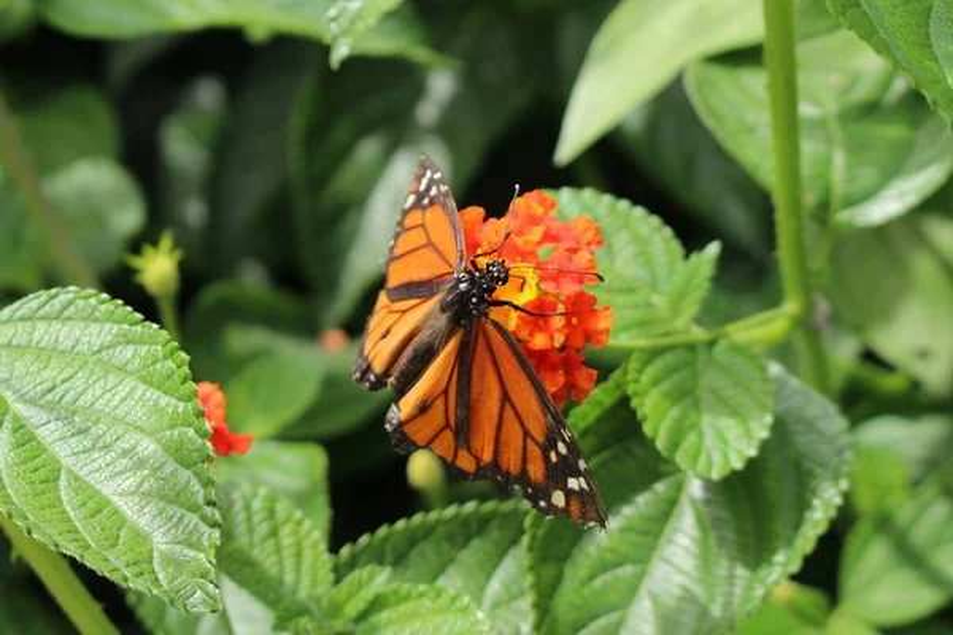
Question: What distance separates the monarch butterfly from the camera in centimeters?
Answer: Approx. 38.9 centimeters.

